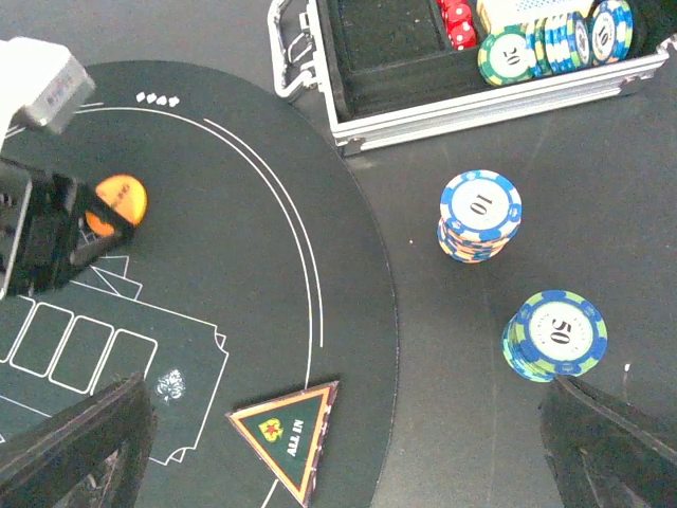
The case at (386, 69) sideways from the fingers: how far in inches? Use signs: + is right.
+1.2

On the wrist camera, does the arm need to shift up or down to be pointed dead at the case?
up

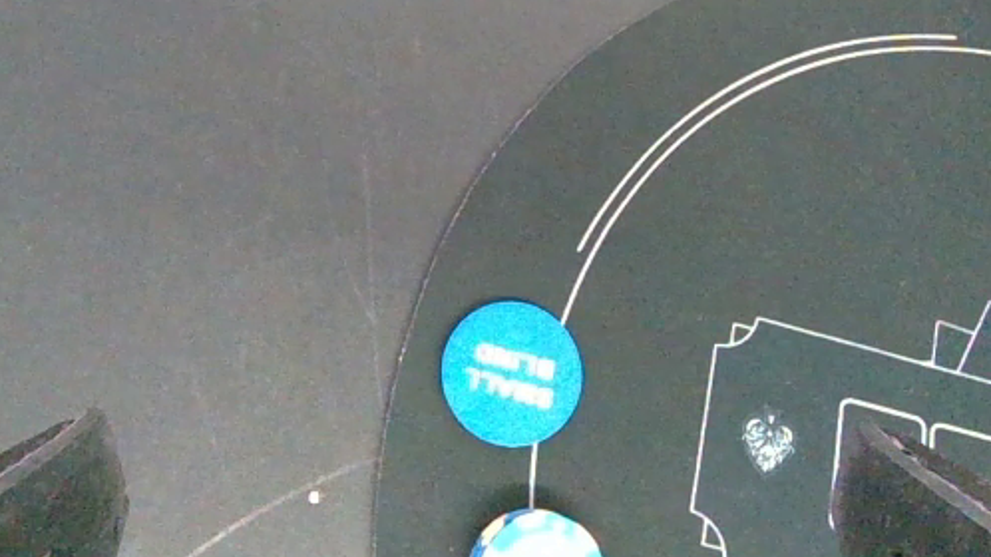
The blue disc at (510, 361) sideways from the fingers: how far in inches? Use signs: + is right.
+0.3

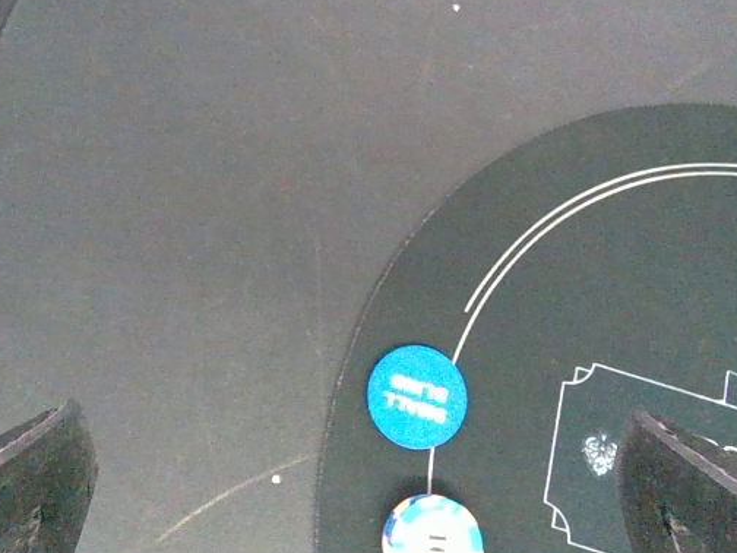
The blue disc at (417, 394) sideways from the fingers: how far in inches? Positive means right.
+1.1

